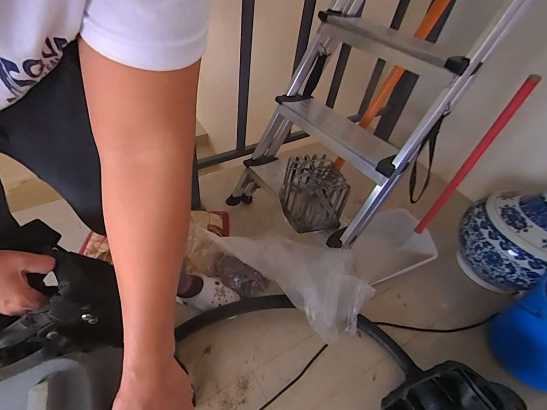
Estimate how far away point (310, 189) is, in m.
0.751
